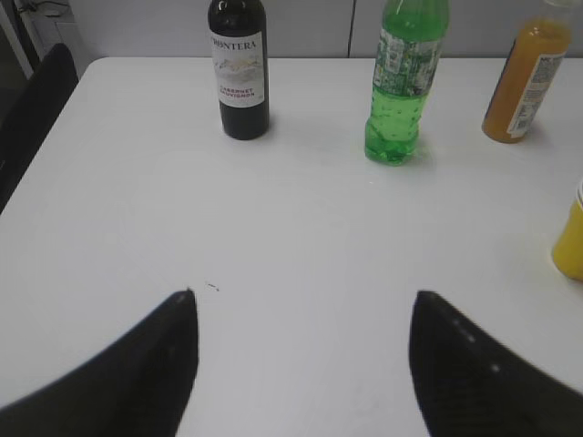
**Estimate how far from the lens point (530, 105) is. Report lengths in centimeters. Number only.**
52.2

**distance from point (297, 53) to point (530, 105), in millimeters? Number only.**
347

